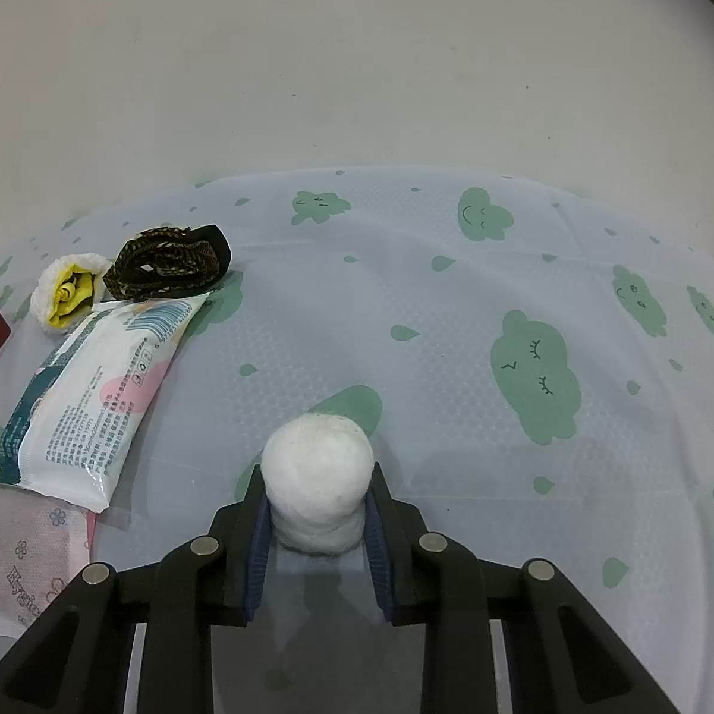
Could a parallel gripper set to 40 millimetres close around the white cotton ball near [317, 465]?
[a] No
[b] Yes
b
